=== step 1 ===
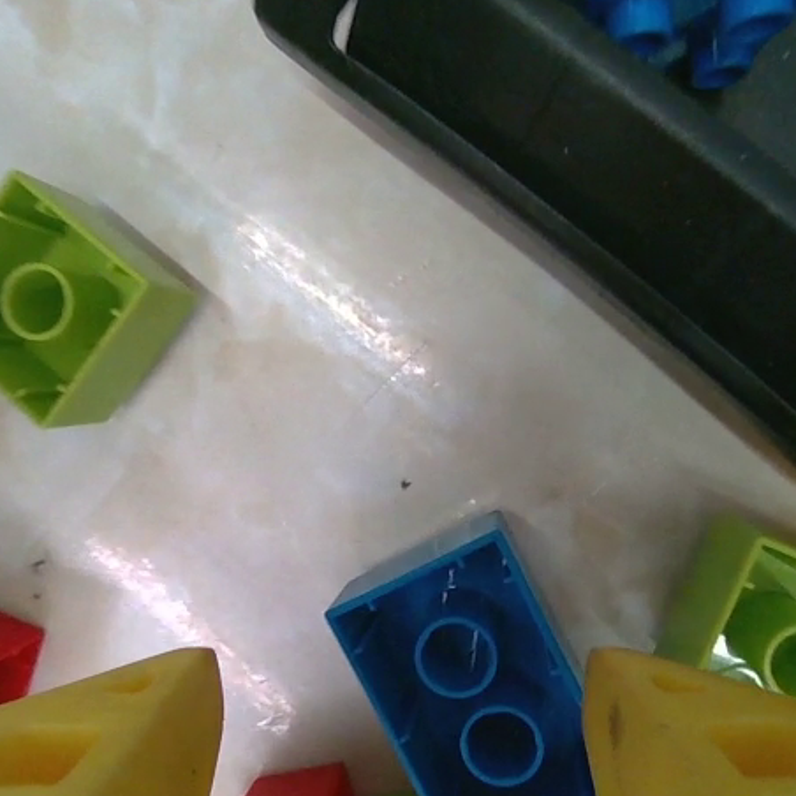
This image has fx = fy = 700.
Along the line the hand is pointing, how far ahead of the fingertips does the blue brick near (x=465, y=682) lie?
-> 1.4 centimetres
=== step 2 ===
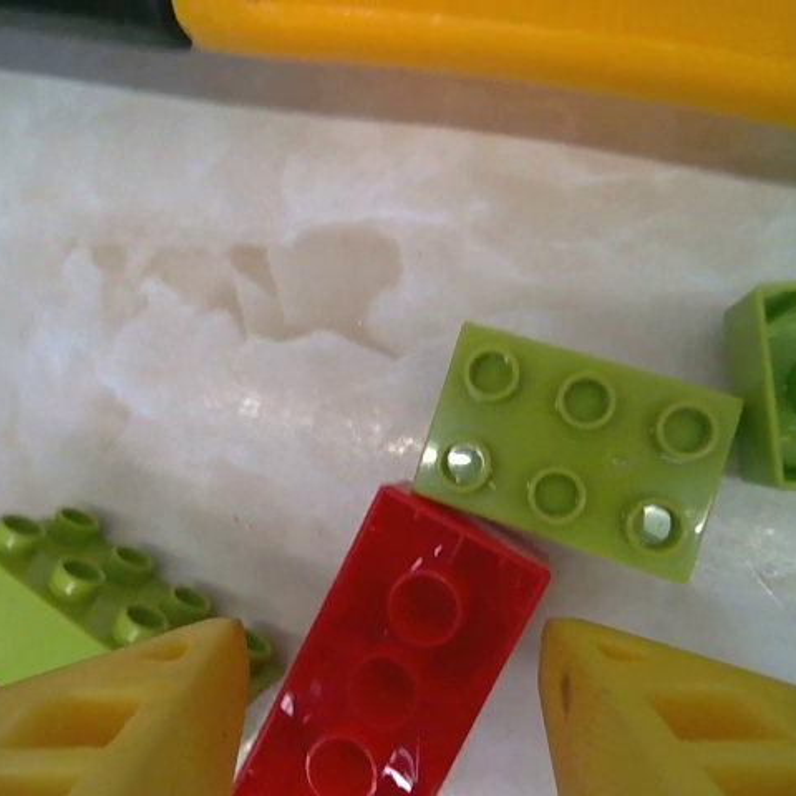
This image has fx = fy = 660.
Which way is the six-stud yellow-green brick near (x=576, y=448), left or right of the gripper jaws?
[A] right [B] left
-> A
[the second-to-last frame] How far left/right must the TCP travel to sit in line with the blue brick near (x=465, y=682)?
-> Right by 1.0 centimetres
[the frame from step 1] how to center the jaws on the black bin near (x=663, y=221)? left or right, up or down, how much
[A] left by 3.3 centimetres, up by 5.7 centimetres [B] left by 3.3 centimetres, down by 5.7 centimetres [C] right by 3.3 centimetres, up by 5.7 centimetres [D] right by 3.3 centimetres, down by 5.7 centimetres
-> C
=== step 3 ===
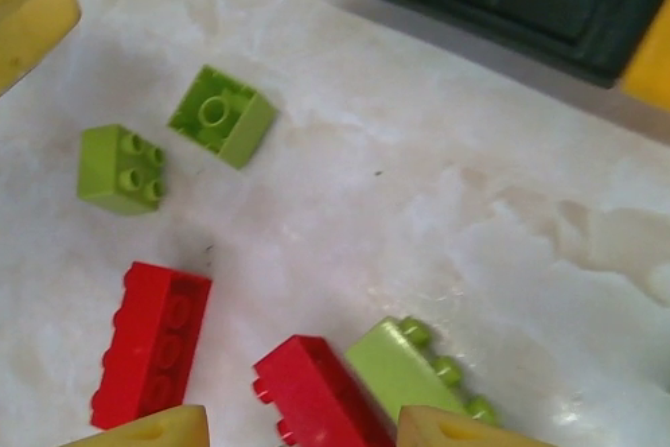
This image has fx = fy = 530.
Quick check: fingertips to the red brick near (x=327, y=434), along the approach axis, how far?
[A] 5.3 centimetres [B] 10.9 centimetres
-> A
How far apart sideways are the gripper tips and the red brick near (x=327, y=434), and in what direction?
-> Right by 0.8 centimetres
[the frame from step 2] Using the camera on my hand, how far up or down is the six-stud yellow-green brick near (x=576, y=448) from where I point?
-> Up by 1.9 centimetres
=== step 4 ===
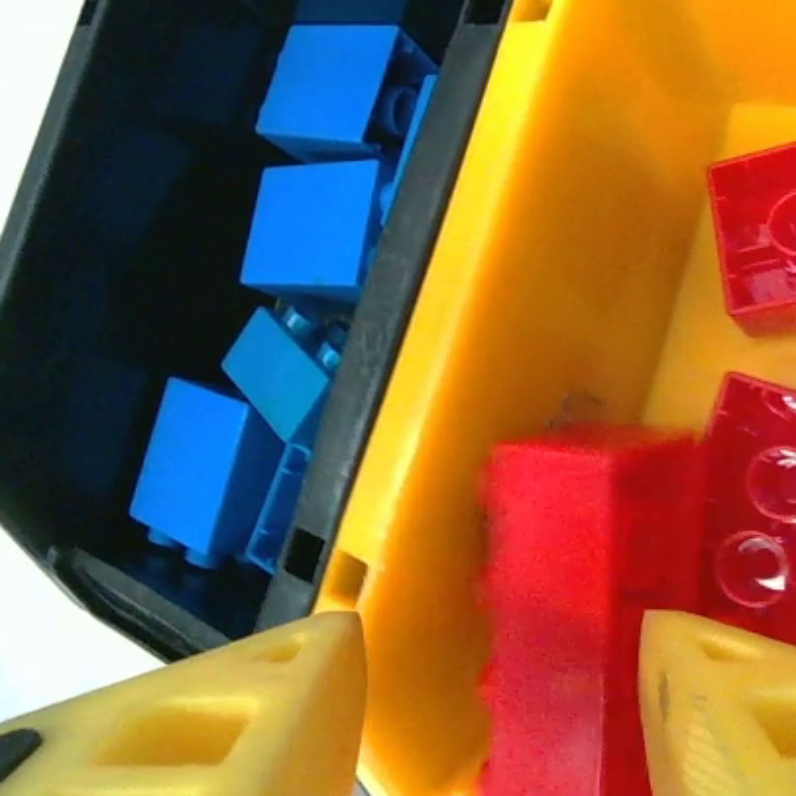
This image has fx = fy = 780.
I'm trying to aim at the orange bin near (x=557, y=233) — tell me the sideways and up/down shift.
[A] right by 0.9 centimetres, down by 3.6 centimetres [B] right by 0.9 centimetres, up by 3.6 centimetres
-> B
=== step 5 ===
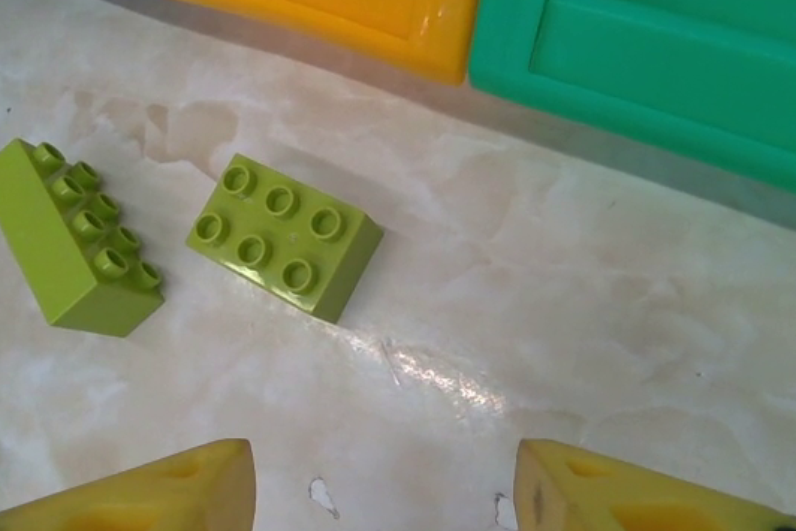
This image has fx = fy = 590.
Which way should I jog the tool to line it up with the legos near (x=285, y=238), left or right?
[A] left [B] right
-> A
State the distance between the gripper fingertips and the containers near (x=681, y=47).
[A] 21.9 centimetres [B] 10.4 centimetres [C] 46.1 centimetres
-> B
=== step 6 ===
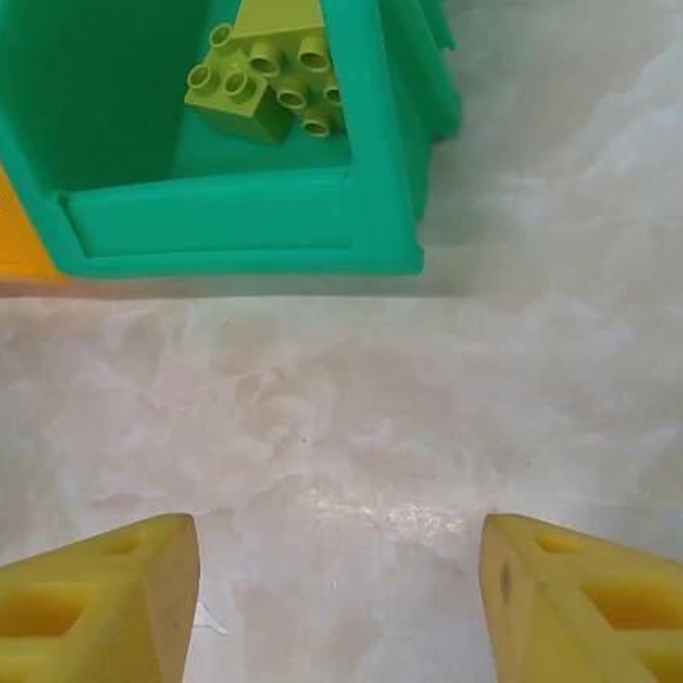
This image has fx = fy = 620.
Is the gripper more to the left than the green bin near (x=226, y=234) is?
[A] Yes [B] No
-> B
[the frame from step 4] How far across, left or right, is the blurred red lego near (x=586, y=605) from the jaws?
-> Right by 1.1 centimetres
